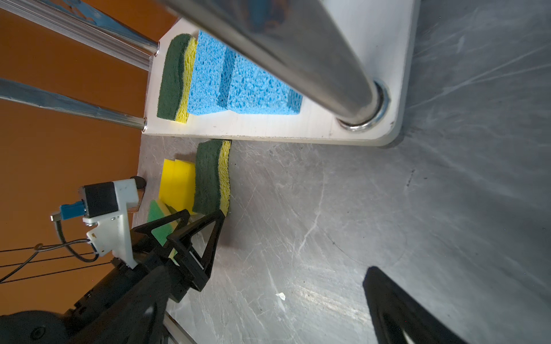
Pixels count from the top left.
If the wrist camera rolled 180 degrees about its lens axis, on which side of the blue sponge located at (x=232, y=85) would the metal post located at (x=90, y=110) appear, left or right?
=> right
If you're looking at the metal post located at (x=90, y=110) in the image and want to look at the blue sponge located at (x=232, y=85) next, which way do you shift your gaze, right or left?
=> right
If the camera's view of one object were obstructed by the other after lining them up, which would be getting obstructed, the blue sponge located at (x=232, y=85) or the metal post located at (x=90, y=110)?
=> the metal post
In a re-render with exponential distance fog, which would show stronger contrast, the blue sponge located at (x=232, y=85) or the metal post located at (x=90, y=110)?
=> the blue sponge
